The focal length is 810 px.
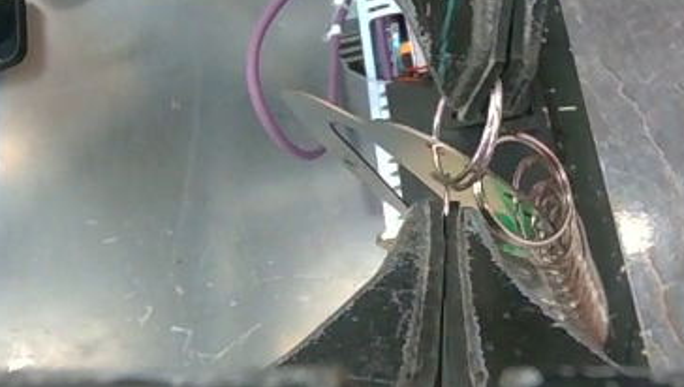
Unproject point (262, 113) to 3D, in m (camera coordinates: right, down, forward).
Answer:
(-0.058, -0.061, 0.626)

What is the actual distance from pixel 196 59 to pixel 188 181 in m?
0.104

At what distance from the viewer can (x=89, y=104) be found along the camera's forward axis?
691 mm

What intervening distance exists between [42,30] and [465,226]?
0.680m

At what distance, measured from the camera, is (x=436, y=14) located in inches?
5.66

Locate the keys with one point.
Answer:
(393, 141)

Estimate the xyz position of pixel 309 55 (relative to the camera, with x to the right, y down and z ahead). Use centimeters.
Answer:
(-2.4, -10.9, 63.8)

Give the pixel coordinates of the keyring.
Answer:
(568,273)

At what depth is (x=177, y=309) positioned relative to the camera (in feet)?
1.996

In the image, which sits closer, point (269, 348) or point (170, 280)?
point (269, 348)

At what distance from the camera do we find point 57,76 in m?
0.709

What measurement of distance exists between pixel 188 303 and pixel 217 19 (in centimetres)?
23.2

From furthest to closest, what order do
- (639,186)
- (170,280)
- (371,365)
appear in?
(170,280)
(639,186)
(371,365)

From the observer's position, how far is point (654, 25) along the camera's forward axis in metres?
0.555

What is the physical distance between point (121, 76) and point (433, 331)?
639mm

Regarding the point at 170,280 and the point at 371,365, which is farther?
the point at 170,280

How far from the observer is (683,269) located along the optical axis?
0.502 meters

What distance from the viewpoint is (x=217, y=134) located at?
2.109ft

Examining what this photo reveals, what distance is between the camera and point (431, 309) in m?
0.095
